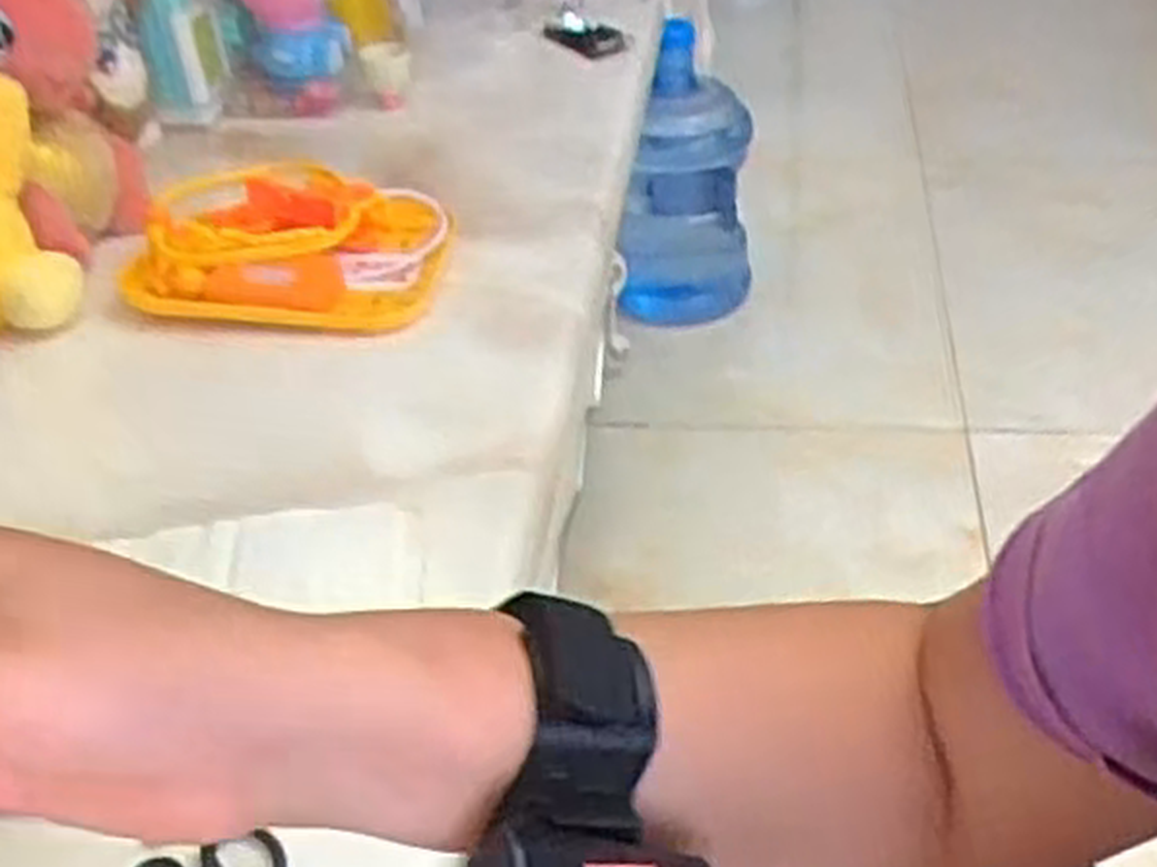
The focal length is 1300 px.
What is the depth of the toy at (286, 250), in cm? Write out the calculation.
Opposite edges: (140, 239), (446, 265)
Physical size ≈ 21.3 cm
Size in the image = √((446 − 140)² + (265 − 239)²) = 307 px
Distance = focal length × physical size / size in the image = 1300 × 21.3 / 307 = 90.2 cm
